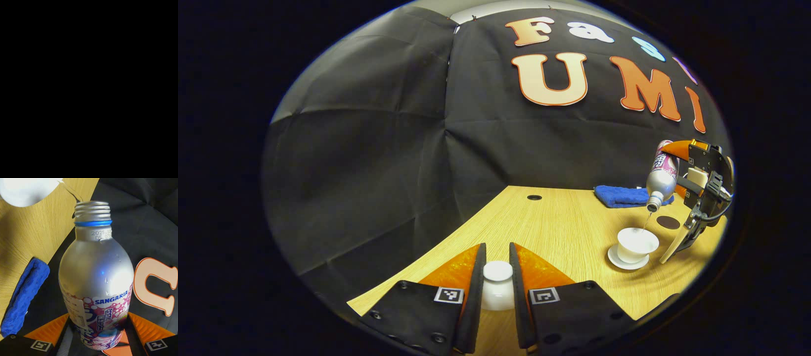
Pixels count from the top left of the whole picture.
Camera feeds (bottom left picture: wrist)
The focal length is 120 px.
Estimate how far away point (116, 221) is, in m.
0.70
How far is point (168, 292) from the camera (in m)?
0.57
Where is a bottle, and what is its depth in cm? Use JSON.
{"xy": [95, 272], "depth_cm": 7.3}
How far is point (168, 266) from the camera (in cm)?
65.0
